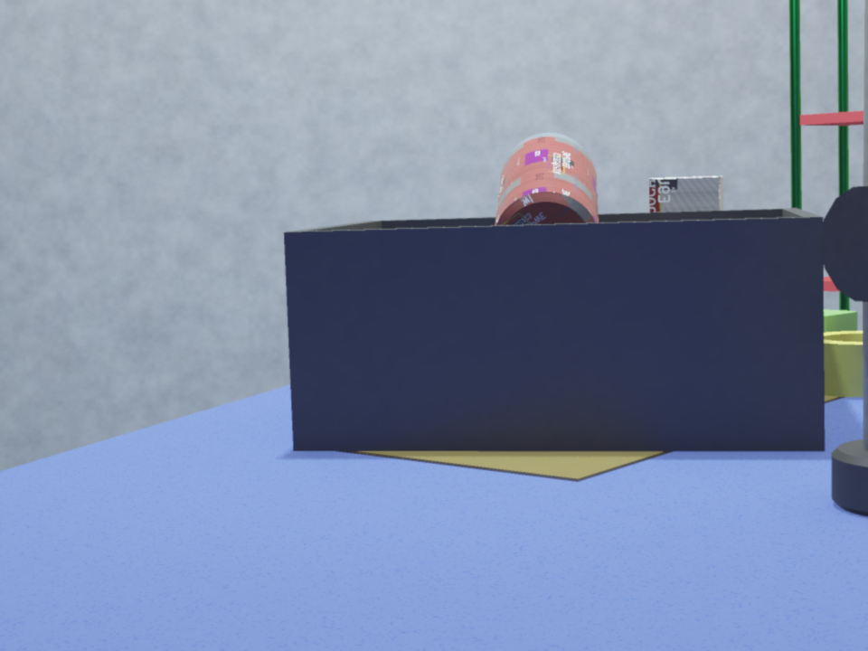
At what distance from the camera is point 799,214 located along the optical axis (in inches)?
43.41

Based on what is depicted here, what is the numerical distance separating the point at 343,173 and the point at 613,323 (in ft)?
9.064

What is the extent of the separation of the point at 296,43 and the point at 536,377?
2.805 metres

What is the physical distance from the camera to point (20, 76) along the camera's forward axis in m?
3.747

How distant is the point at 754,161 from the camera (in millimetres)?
3772

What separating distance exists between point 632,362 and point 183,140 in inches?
112.65

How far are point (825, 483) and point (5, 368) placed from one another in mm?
3191

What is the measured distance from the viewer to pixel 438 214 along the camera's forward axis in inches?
148.96

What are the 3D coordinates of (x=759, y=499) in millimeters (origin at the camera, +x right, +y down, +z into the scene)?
(205, 110, 908)

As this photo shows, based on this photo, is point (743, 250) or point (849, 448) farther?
point (743, 250)

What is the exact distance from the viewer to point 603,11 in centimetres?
373.4

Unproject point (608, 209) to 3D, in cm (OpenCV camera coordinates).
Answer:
(45.9, -30.5, 378.3)

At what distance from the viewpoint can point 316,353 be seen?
1107 millimetres

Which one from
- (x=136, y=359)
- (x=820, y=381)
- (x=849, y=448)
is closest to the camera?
(x=849, y=448)

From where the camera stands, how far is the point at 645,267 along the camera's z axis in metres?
1.055

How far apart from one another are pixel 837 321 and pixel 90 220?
8.928 ft

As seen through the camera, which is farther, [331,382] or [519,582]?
[331,382]

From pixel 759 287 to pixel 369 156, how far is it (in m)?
2.787

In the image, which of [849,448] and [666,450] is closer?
[849,448]

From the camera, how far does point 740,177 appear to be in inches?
148.65

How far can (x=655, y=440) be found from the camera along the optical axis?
3.500 ft

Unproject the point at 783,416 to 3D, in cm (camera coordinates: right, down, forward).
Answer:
(25.4, 6.6, 104.8)

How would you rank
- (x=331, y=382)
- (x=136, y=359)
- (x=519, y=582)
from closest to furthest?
(x=519, y=582) → (x=331, y=382) → (x=136, y=359)
